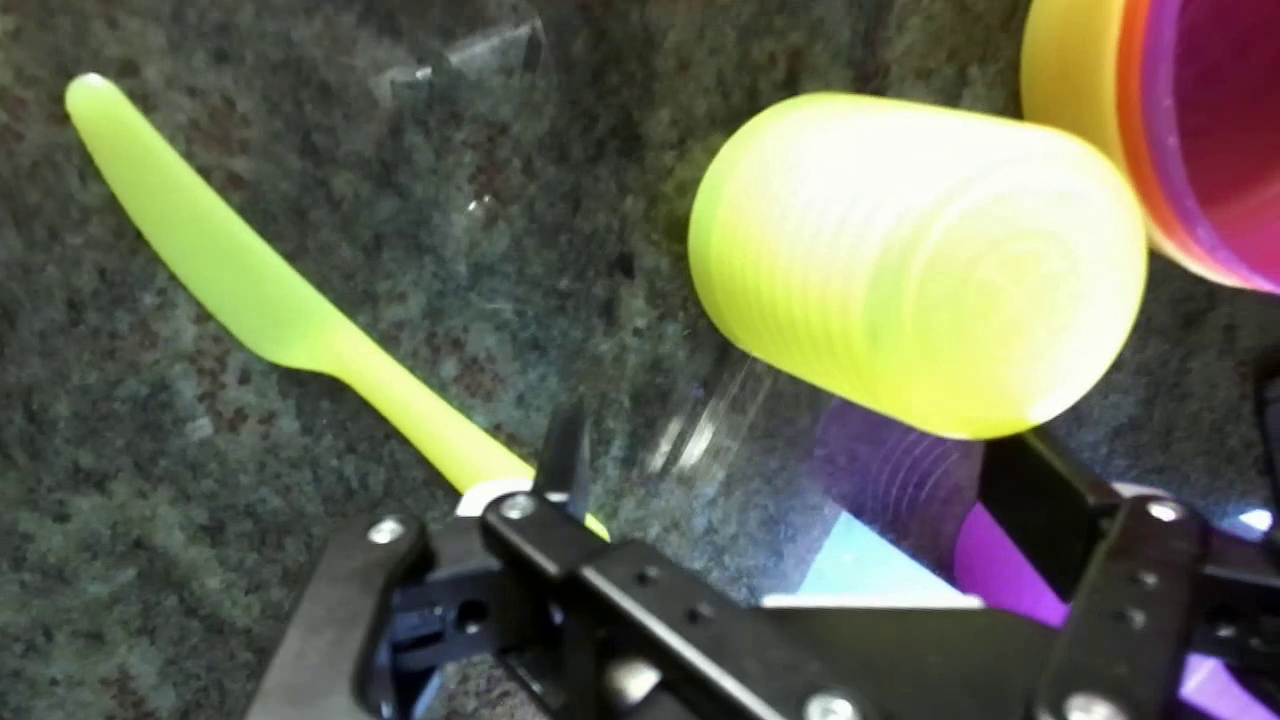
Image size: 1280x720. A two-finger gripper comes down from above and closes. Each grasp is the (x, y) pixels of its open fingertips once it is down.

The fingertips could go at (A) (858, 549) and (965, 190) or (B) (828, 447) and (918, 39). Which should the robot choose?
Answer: B

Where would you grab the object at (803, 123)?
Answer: [[841, 438], [973, 63]]

